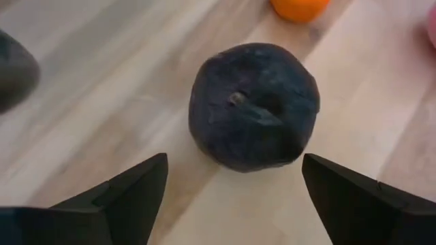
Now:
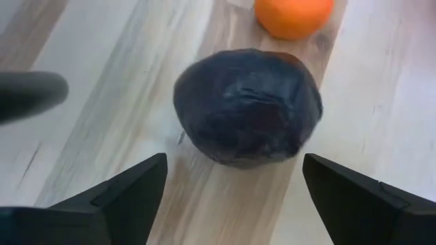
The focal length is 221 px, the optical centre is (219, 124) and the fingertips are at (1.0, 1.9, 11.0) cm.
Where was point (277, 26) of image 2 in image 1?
[283, 5]
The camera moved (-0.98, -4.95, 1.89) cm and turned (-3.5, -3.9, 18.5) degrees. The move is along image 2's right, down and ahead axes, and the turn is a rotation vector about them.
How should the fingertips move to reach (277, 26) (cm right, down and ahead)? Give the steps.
In image 1: (283, 5)
Lens distortion: small
With the camera's turn undone = (283, 5) rotated by (3.5, 3.9, -18.5) degrees = (256, -33)
Parallax in y = -33 - 26 = -59 px
Pixels from centre = -33 - 124 = -157 px
Depth = (focal length * move down - pixels from centre * move ahead) / parallax = (221 * (-4.95) - (-157) * 1.89) / (-59) = (-1093.95 - (-296.73)) / (-59) = -797.22 / (-59) = 13.5 cm
Right of the camera = (x - centre x) * depth / focal length = (277 - 219) * 13.5 / 221 = 3.5 cm
Down from the camera = (y - centre y) * depth / focal length = (26 - 124) * 13.5 / 221 = -6.0 cm
From the fingertips = (right, down, depth) - fingertips = (3.5, -6.0, 13.5) - (1.0, 1.9, 11.0) = (2.5, -7.9, 2.5) cm
Would the fingertips close on that exact spot? no
